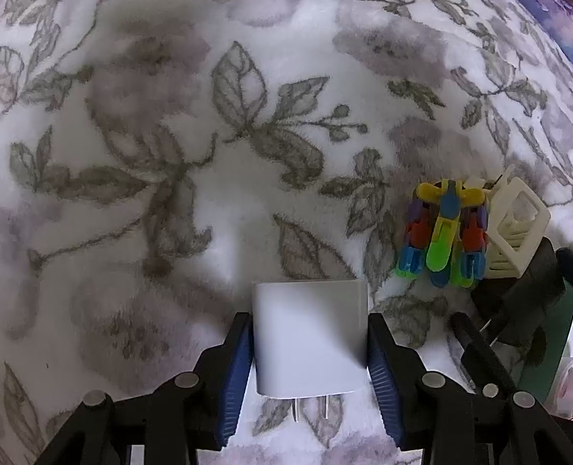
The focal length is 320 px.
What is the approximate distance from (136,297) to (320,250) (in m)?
0.079

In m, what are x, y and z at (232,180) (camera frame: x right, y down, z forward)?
(-0.023, -0.021, 0.128)

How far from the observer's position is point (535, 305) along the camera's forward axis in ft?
0.401

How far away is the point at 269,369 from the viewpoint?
0.344 feet

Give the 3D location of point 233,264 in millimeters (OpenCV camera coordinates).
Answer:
(-21, 13, 124)

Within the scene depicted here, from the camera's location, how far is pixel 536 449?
0.142 ft

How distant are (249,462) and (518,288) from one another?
15.4cm

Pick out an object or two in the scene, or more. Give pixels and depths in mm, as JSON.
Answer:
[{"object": "floral blanket", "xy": [153, 58], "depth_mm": 125}]

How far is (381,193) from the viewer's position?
141 millimetres

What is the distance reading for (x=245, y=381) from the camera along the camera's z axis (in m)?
0.100

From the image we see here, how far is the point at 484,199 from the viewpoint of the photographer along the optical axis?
11.3 centimetres

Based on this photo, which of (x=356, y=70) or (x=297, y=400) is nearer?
(x=297, y=400)

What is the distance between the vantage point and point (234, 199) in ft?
0.417

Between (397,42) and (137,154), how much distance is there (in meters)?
0.151

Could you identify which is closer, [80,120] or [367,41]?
[80,120]

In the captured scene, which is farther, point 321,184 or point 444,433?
point 321,184

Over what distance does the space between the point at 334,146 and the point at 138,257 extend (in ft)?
0.319

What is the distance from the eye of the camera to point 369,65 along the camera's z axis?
148mm
